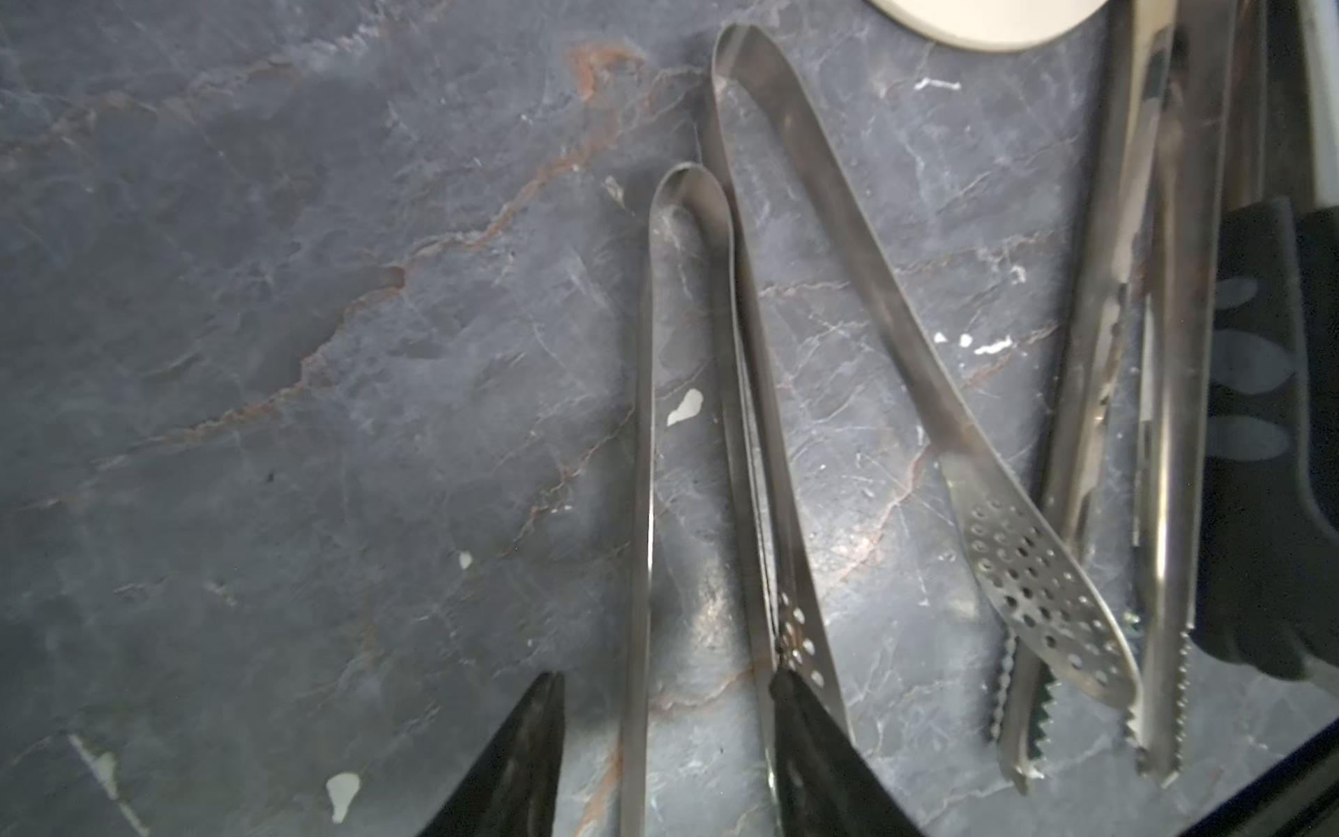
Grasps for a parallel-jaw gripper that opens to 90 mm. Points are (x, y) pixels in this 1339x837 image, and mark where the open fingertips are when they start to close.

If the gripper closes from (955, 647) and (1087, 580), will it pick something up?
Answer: Yes

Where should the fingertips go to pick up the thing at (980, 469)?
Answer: [[945, 585], [1065, 540]]

